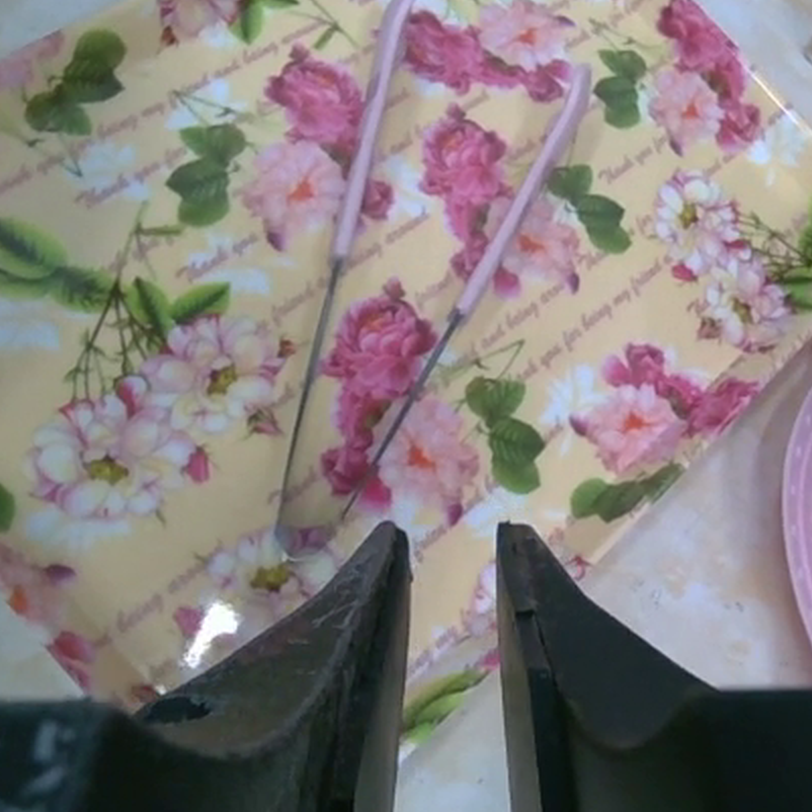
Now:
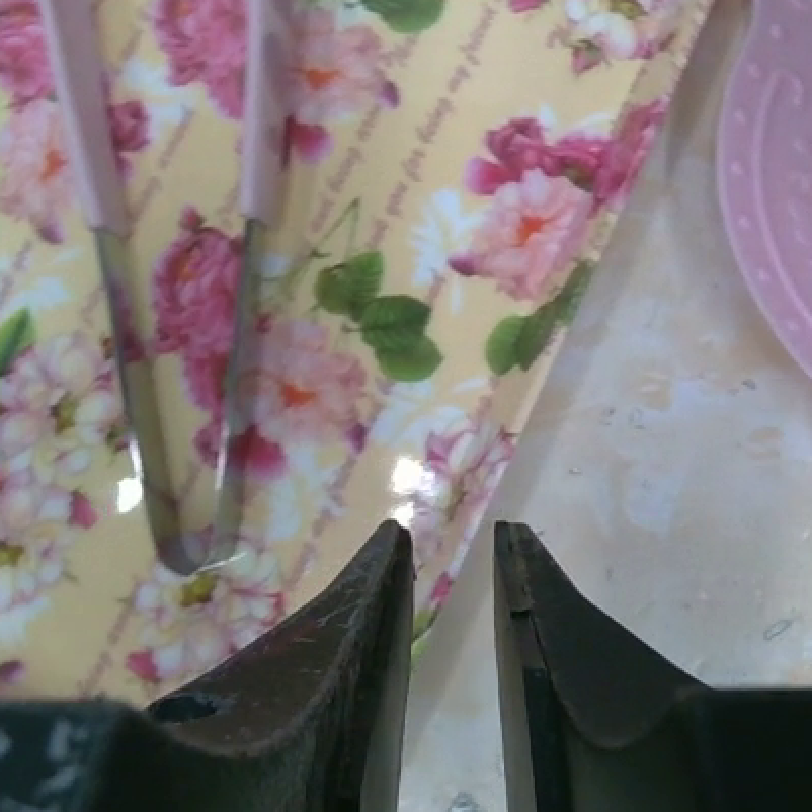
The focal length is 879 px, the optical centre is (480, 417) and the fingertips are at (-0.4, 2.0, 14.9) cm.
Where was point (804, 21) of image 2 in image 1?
out of view
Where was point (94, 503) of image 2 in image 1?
[212, 464]
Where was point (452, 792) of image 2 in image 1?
out of view
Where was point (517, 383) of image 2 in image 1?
[594, 529]
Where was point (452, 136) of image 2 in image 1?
[604, 333]
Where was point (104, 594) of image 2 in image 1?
[184, 544]
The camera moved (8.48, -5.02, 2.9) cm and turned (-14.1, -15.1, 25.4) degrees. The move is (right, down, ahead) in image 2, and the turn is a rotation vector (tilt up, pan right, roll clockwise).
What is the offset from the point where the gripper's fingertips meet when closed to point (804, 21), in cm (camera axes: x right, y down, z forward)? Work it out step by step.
In image 1: out of view, so can't triangulate
Depth by eye ≈ 20.6 cm
Right of the camera ≈ 7.7 cm
Down from the camera ≈ -9.4 cm
Offset = (right, down, depth) − fingertips = (7.7, -9.4, 20.6) − (-0.4, 2.0, 14.9) = (8.1, -11.4, 5.7) cm
Between the fingers? no
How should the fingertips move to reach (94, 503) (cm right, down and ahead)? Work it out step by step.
In image 1: (212, 464)
Lens distortion: small
Without the rotation = (212, 464) rotated by (14.1, 15.1, -25.4) degrees = (442, 311)
Parallax in x = 442 − 94 = 348 px
Pixels from centre = 442 − 480 = -38 px
Depth = (focal length × move right − pixels from centre × move ahead) / parallax = (879 × 8.48 − (-38) × 2.9) / 348 = (7453.92 − (-110.2)) / 348 = 7564.12 / 348 = 21.7 cm
Right of the camera = (x − centre x) × depth / focal length = (94 − 480) × 21.7 / 879 = -9.5 cm
Down from the camera = (y − centre y) × depth / focal length = (503 − 417) × 21.7 / 879 = 2.1 cm
Offset = (right, down, depth) − fingertips = (-9.5, 2.1, 21.7) − (-0.4, 2.0, 14.9) = (-9.1, 0.1, 6.8) cm
Between the fingers? no
